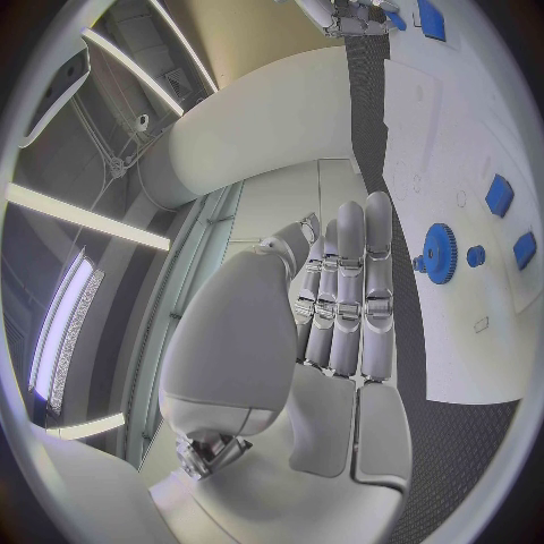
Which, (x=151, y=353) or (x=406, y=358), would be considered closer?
(x=406, y=358)

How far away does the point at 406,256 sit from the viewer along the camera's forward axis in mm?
229

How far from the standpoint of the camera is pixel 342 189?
1.14 meters

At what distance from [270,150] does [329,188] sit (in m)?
0.55

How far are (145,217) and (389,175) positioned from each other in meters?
2.18

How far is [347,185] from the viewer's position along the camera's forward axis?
3.732 ft

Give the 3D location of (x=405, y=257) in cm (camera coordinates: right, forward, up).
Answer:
(25.0, 23.3, 2.4)

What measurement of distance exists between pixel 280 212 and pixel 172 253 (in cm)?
133.2

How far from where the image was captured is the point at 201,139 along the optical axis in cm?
102.6

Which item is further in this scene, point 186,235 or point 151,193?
point 186,235

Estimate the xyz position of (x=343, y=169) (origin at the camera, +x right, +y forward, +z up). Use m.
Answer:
(0.633, 1.212, 0.764)

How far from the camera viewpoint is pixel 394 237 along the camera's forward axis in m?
0.27

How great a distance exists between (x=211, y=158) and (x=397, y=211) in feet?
4.57

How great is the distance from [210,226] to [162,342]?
4.780 ft

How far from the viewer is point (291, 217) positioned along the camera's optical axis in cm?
121.0

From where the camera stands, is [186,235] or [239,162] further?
[186,235]

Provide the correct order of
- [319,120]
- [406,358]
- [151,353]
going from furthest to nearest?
[151,353]
[319,120]
[406,358]

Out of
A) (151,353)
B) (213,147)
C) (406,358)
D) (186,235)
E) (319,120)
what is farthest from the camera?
(186,235)

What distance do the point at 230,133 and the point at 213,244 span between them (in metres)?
1.26

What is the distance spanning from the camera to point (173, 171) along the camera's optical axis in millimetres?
1245

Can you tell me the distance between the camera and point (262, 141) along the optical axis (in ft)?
3.27

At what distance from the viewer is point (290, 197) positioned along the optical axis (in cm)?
129.3

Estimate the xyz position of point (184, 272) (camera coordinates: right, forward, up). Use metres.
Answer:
(-1.209, 1.846, 0.009)
